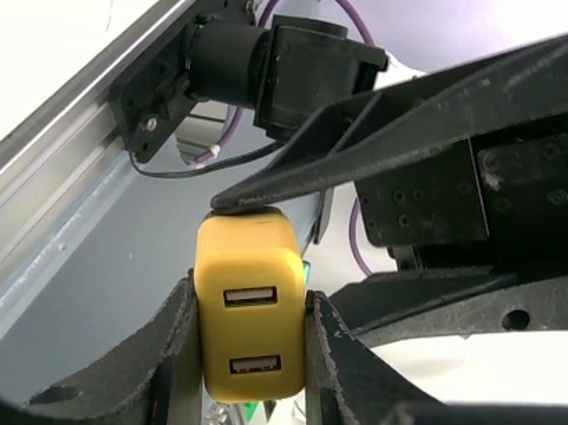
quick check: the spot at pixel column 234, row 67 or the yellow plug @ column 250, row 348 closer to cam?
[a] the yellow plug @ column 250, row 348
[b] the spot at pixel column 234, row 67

a

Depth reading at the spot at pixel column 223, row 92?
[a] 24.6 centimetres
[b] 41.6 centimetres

b

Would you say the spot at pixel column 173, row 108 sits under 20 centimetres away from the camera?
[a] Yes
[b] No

b

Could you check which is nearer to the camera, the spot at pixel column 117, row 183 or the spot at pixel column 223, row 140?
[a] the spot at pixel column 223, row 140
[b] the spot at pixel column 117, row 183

b

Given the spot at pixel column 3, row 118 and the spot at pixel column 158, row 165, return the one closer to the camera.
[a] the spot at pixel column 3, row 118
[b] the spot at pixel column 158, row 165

a

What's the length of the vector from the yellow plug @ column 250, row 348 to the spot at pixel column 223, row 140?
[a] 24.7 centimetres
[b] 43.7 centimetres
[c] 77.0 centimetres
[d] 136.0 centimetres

b

